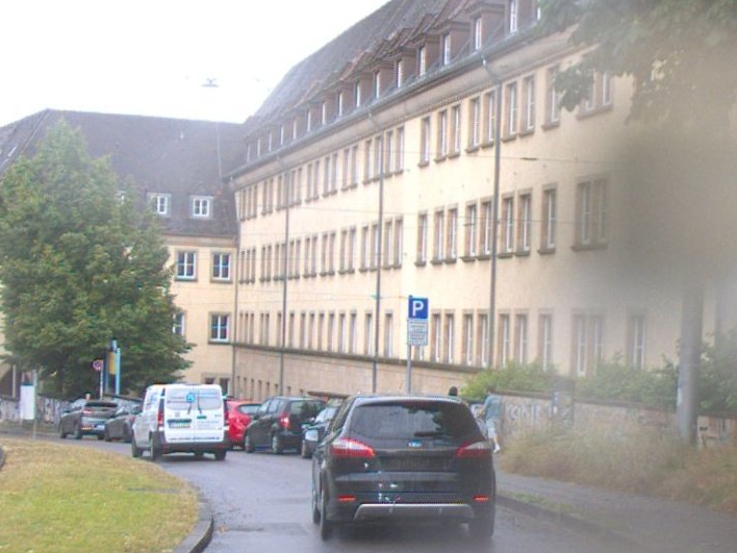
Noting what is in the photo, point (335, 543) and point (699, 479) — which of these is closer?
point (335, 543)

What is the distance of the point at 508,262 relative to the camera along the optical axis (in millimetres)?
58115

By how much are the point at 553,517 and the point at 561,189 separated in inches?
1322

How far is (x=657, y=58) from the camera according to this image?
18.7m

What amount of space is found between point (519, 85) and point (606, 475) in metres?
33.1

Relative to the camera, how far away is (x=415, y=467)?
53.5 ft

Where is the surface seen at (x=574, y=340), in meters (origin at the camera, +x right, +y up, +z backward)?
(6.36, -1.87, -51.59)

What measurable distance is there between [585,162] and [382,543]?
3571 centimetres

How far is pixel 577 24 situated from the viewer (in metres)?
16.8

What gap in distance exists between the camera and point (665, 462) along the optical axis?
23371 millimetres

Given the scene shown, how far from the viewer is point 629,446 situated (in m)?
25.5

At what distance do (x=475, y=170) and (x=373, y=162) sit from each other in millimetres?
15498

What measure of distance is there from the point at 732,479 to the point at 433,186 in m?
47.3

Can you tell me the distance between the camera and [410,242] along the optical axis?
70.9m

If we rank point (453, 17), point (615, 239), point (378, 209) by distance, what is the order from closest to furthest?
point (615, 239), point (453, 17), point (378, 209)

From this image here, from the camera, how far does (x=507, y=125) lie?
193 feet

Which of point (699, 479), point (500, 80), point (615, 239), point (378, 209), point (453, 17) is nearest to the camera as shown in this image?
point (699, 479)

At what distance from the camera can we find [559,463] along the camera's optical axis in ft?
92.2

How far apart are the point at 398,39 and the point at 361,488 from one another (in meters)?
65.6

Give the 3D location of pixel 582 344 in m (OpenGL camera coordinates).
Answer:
(6.59, -1.99, -51.52)

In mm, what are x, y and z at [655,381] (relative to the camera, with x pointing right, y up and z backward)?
(7168, -2507, -41574)

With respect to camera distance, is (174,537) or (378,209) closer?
(174,537)

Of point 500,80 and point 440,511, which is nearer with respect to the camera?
point 440,511
